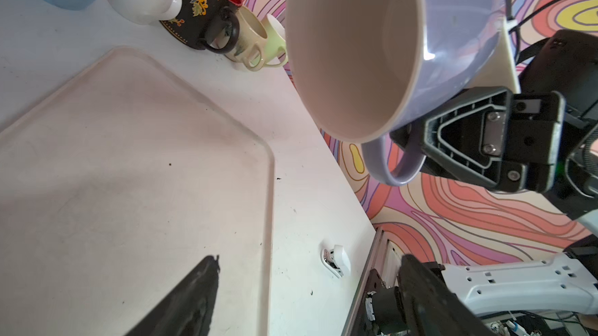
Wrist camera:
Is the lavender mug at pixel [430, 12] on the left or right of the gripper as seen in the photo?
From the hand's current position, the lavender mug at pixel [430, 12] is to the right.
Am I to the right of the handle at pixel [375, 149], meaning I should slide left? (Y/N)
N
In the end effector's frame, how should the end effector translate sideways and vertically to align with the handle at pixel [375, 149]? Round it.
Aligning the claw with the handle at pixel [375, 149] in the gripper's frame takes 0.04 m to the right and 0.03 m up.
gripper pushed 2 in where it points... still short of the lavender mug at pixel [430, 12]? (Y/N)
N
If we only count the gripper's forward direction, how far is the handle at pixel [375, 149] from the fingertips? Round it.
The approach-axis offset between the TCP and the handle at pixel [375, 149] is 0.04 m.
